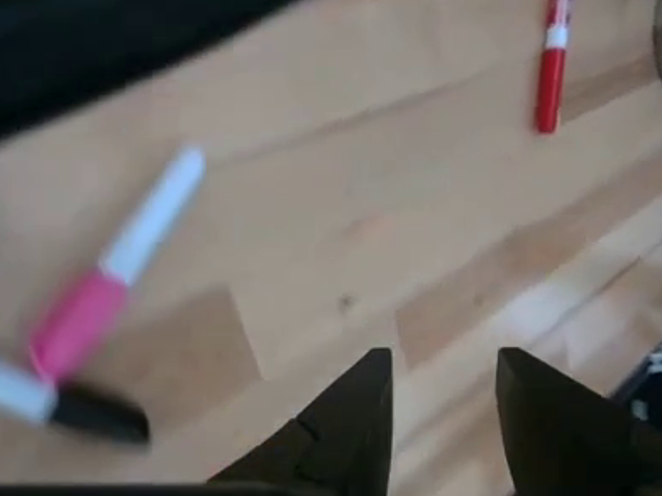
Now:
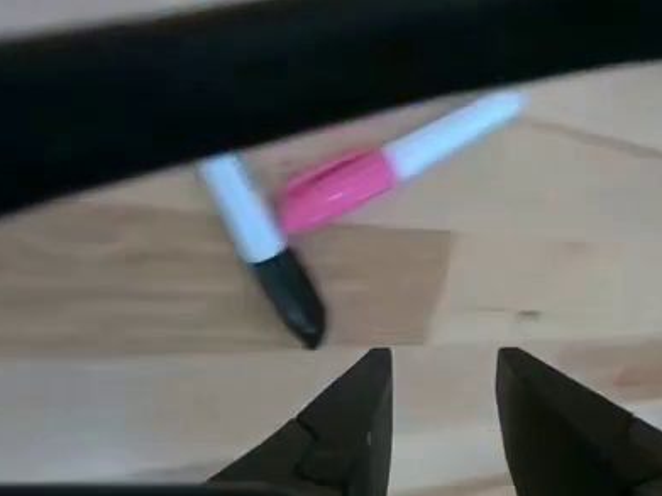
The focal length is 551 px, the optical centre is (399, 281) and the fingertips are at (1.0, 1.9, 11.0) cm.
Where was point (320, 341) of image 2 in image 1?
[149, 435]
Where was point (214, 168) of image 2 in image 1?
out of view
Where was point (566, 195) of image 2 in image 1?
[310, 195]
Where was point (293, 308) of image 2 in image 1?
[112, 424]
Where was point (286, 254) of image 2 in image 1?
[68, 391]
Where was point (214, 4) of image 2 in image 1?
out of view
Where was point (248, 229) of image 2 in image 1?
[9, 396]
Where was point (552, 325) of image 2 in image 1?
[376, 297]
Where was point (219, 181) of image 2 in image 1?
out of view
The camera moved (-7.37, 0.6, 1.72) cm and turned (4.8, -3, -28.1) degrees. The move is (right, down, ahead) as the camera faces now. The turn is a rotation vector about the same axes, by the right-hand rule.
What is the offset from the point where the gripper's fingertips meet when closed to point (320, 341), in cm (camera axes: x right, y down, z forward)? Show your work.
Same point in image 1: (149, 435)
Lens distortion: small
Corrected for the turn = (149, 435) rotated by (-4.8, 3, 28.1) degrees = (125, 350)
Disparity in x = 125 − 320 = -195 px
Pixels from centre = 125 − 399 = -274 px
Depth = (focal length × move right − pixels from centre × move ahead) / disparity = (551 × (-7.37) − (-274) × 1.72) / (-195) = (-4060.87 − (-471.28)) / (-195) = -3589.59 / (-195) = 18.4 cm
Right of the camera = (x − centre x) × depth / focal length = (320 − 399) × 18.4 / 551 = -2.6 cm
Down from the camera = (y − centre y) × depth / focal length = (341 − 281) × 18.4 / 551 = 2.0 cm
Offset = (right, down, depth) − fingertips = (-2.6, 2.0, 18.4) − (1.0, 1.9, 11.0) = (-3.6, 0.1, 7.4) cm
Between the fingers? no
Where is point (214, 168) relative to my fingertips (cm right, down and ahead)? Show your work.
Same point in image 1: out of view, so can't triangulate
Depth ≈ 14.4 cm
Right of the camera = (x − centre x) × depth / focal length = (214 − 399) × 14.4 / 551 = -4.8 cm
Down from the camera = (y − centre y) × depth / focal length = (168 − 281) × 14.4 / 551 = -3.0 cm
Offset = (right, down, depth) − fingertips = (-4.8, -3.0, 14.4) − (1.0, 1.9, 11.0) = (-5.8, -4.9, 3.4) cm
Between the fingers? no
